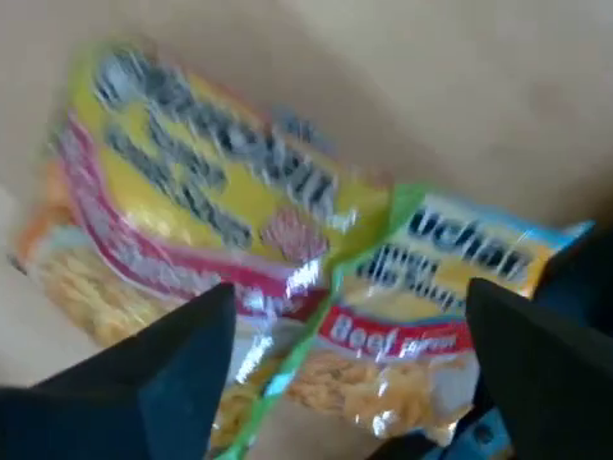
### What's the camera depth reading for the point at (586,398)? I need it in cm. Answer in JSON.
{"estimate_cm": 6.5}

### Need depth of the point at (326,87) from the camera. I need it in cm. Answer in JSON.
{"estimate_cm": 15.8}

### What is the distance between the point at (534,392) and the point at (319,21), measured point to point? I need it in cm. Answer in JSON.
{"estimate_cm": 13.7}

